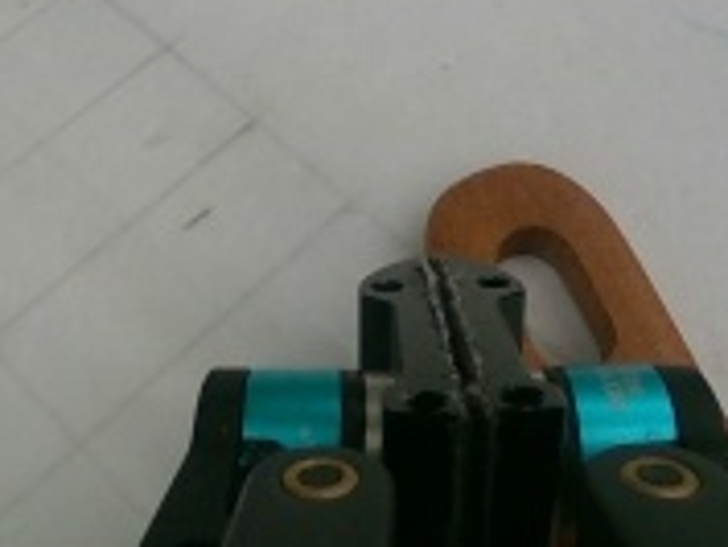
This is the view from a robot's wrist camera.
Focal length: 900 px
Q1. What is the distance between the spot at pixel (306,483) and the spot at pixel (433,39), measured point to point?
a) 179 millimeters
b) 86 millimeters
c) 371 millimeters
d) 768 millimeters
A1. b

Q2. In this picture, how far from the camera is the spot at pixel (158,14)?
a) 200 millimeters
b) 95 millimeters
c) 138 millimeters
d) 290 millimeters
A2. c

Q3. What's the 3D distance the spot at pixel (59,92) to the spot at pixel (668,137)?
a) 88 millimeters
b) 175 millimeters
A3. a

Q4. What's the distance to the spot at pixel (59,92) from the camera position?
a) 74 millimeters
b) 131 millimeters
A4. b

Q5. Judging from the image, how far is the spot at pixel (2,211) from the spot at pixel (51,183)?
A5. 8 millimeters

